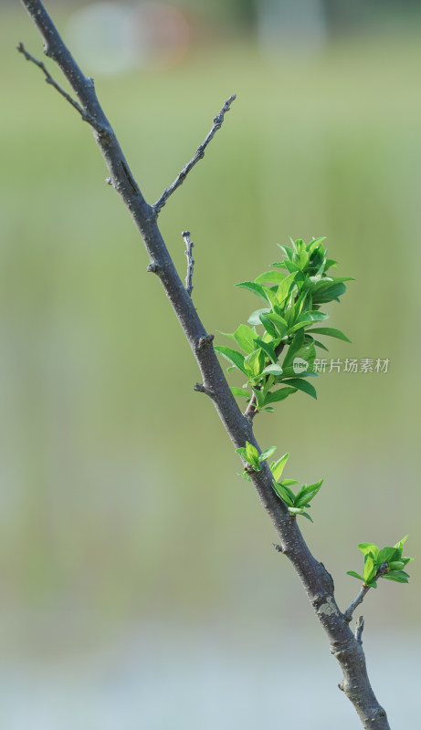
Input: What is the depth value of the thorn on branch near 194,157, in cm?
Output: 53.1cm or so.
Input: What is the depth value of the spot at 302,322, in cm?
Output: 52.0cm or so.
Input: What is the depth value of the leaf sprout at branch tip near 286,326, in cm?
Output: 52.7cm or so.
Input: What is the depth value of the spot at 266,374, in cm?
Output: 53.0cm or so.
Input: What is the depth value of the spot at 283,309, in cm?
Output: 53.3cm or so.
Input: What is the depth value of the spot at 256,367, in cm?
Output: 53.0cm or so.
